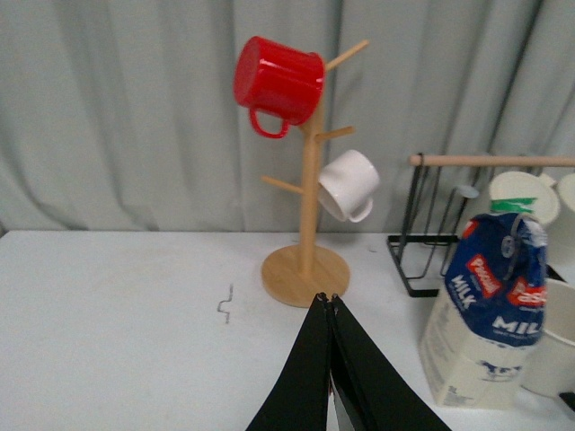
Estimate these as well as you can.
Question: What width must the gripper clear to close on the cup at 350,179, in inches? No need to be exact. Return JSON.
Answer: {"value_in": 3}

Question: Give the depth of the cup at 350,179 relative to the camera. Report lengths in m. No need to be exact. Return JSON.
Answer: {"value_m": 0.44}

